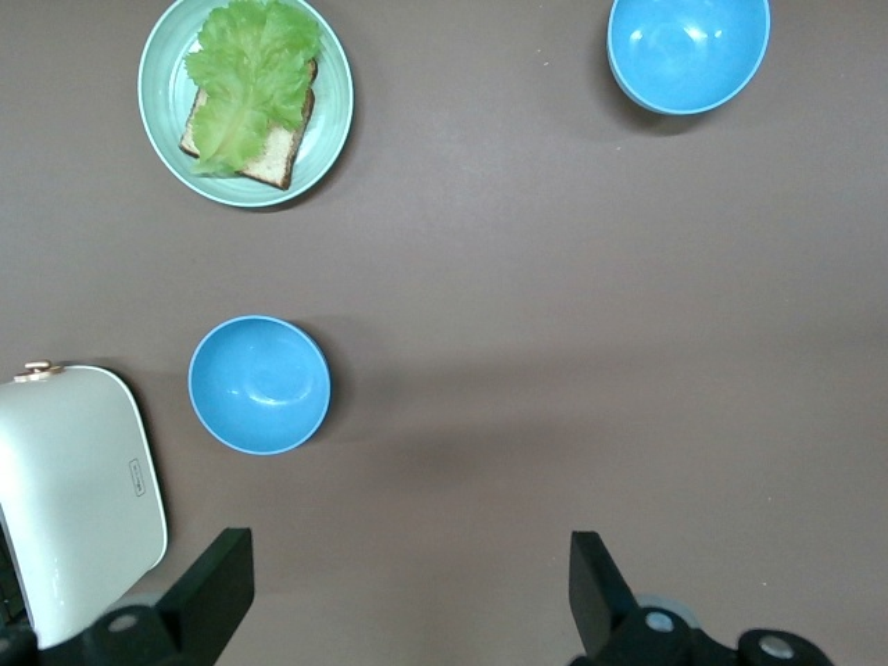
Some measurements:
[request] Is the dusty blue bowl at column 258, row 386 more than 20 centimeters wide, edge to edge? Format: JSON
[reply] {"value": false}
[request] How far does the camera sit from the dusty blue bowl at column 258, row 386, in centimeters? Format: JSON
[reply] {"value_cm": 54.5}
